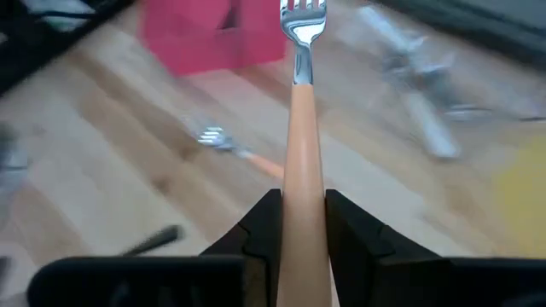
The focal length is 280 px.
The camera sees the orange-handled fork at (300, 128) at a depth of 11.4 centimeters.
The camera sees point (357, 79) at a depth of 35.6 centimeters.
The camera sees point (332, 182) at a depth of 29.9 centimeters.
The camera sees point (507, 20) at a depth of 36.0 centimeters.
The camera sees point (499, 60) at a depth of 35.2 centimeters.
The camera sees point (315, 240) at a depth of 8.5 centimeters.
